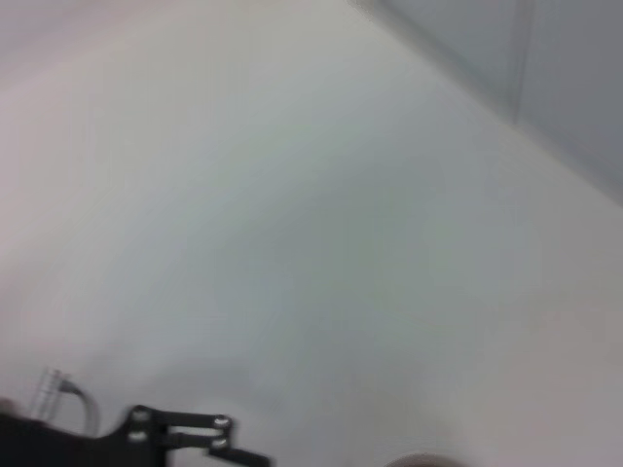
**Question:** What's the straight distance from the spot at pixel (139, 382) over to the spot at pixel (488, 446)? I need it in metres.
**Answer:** 0.253 meters

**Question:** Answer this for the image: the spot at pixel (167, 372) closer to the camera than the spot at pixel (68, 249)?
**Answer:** yes

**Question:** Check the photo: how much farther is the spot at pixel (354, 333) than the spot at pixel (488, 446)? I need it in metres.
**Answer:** 0.066 meters

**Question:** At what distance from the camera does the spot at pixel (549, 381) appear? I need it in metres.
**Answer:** 0.403 meters

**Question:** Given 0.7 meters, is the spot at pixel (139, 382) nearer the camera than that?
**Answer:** yes

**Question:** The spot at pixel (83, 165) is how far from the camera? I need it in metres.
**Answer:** 0.609 meters

